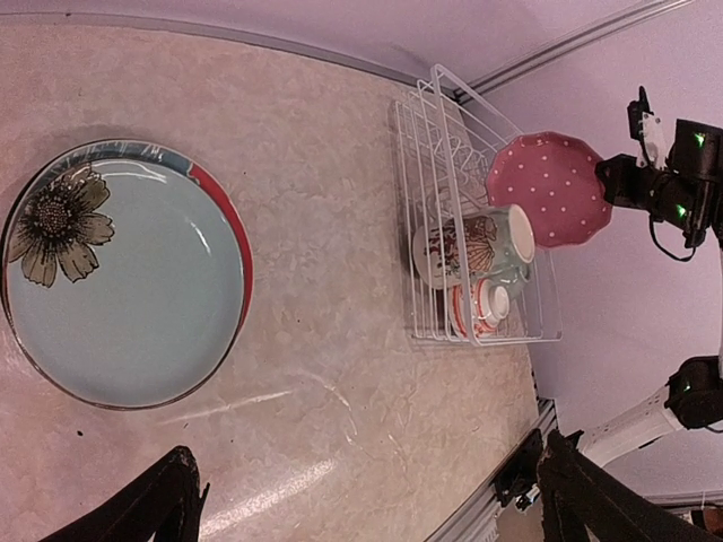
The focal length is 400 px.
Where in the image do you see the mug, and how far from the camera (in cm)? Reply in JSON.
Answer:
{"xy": [475, 243], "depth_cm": 45.8}

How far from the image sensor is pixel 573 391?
775mm

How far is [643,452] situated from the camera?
2.181 ft

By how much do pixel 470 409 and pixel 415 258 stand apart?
26.4 cm

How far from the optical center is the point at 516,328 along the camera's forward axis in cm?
75.5

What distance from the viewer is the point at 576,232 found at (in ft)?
1.645

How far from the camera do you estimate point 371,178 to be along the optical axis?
1.784ft

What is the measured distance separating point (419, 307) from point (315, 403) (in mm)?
214

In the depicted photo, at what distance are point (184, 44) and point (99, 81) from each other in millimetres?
117

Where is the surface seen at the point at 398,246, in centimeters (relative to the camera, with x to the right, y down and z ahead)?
(4.9, -3.5, 54.9)

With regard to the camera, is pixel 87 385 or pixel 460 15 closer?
pixel 87 385

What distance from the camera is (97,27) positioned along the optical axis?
11.89 inches

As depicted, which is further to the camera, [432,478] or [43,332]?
[432,478]

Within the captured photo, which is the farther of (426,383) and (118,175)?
(426,383)

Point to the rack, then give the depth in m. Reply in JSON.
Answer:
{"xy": [424, 147], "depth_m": 0.654}

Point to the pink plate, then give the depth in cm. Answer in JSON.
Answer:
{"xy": [550, 189], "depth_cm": 52.8}

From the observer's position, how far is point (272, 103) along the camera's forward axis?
0.449 meters

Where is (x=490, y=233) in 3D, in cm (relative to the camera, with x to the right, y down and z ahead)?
(14.9, -4.5, 44.8)

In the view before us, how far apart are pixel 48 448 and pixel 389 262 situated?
44.3 centimetres

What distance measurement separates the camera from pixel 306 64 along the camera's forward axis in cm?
50.4
